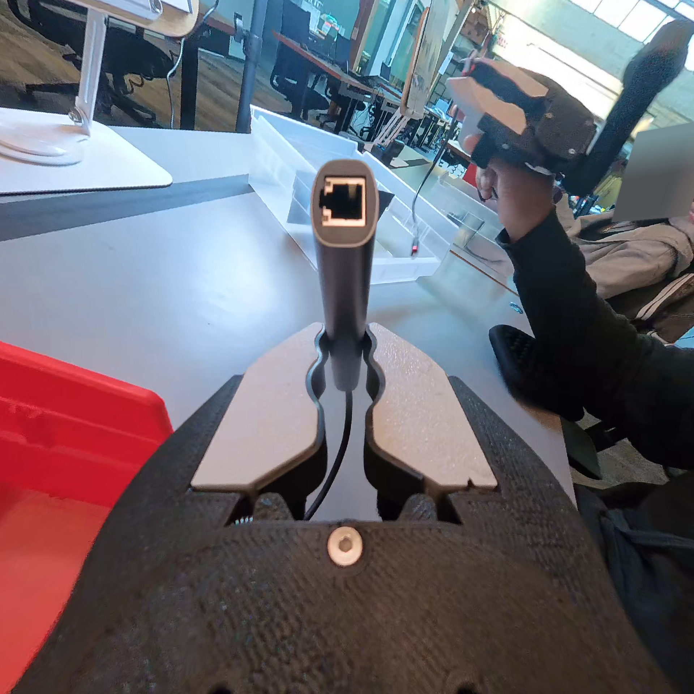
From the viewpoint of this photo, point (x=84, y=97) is 0.34 m away.
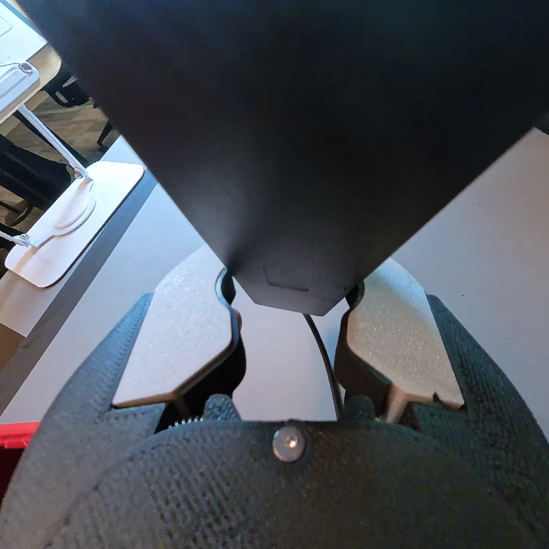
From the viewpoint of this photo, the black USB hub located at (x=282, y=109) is 0.04 m away.
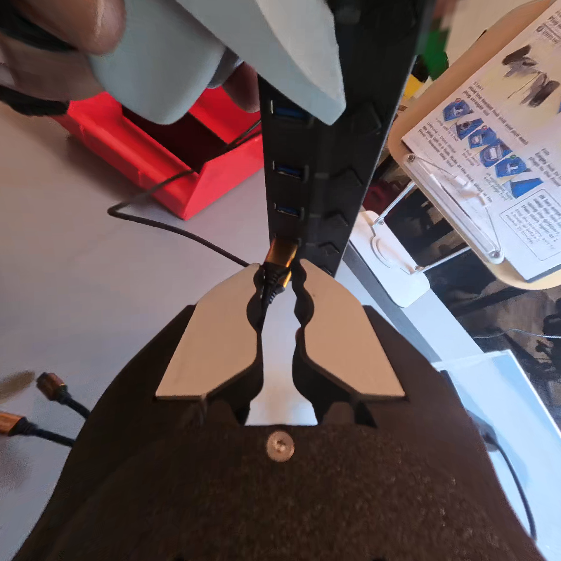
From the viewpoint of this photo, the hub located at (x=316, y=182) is 0.10 m away.
